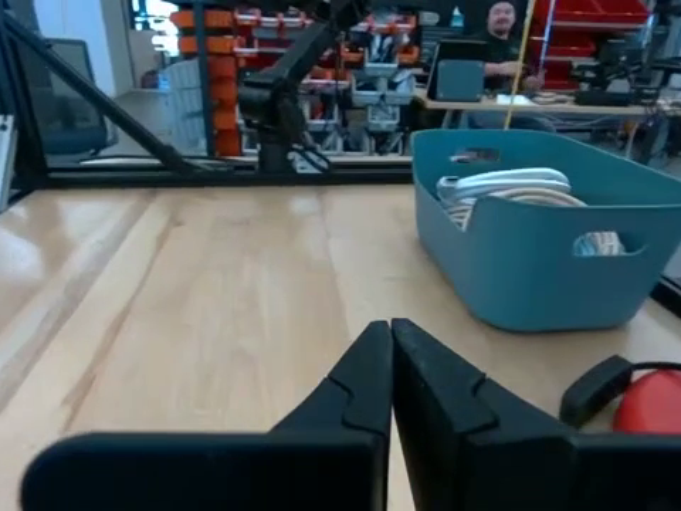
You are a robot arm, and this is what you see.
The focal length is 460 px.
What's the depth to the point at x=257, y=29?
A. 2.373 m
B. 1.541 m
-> A
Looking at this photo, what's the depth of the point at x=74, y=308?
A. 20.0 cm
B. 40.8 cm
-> B
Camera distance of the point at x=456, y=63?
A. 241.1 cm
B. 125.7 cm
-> A
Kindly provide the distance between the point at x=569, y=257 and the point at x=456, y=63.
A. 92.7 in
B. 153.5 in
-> A
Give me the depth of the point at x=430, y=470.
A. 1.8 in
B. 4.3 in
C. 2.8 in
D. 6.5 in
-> C
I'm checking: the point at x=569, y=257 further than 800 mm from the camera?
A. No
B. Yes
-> A
